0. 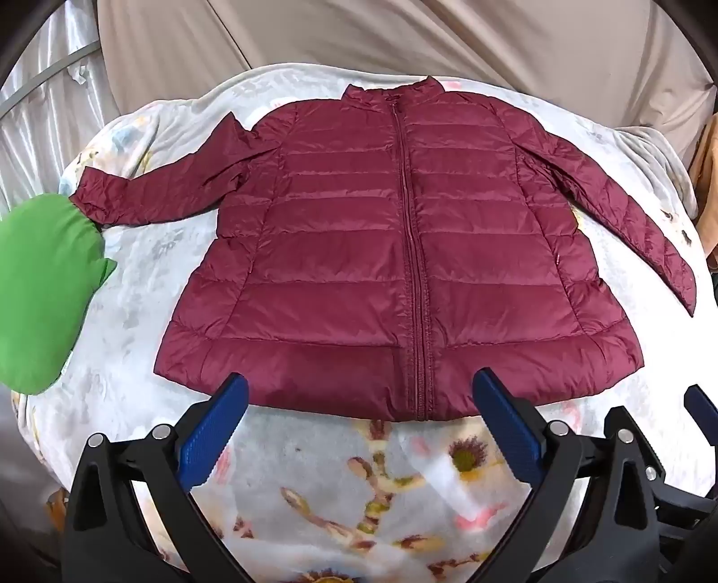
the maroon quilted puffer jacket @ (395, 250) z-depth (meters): 0.272
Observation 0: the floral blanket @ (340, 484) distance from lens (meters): 0.189
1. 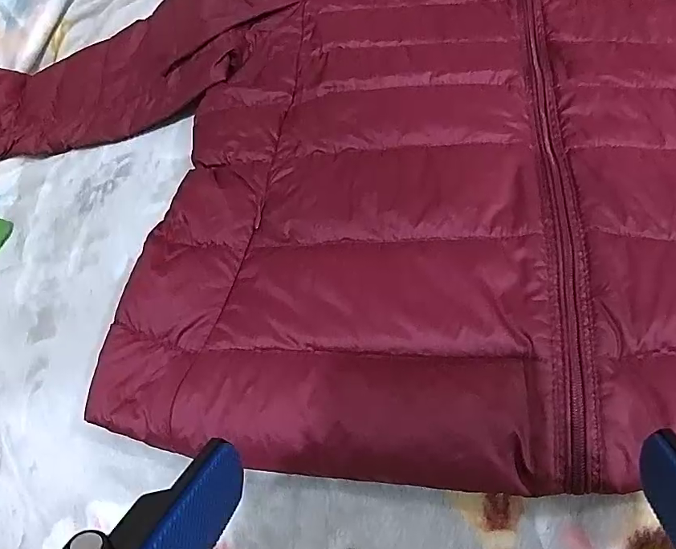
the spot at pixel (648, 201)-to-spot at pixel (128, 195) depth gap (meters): 0.112
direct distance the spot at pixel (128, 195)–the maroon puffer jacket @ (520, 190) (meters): 0.295
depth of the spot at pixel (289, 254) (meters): 0.264
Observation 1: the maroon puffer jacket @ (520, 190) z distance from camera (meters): 0.276
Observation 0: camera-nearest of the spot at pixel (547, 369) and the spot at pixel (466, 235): spot at pixel (547, 369)
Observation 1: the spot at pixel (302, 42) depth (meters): 0.379
